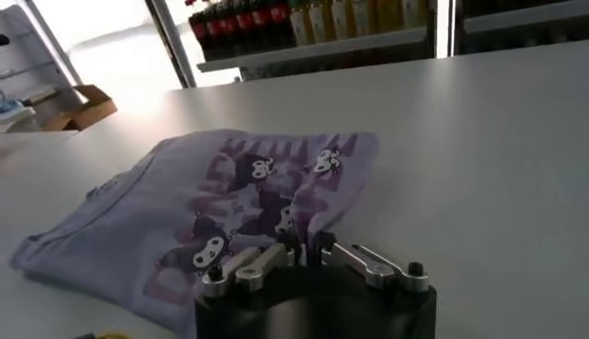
Does the surface at (27, 263) fall at a range of less than 400 millimeters from the camera? -> yes
From the camera's point of view, is the surface at (433, 35) more than 400 millimeters away? -> yes
What distance separates the surface at (3, 157) from the camera? -> 607 millimeters
So how far away from us is the surface at (257, 23) in this picture? -> 1081 millimeters
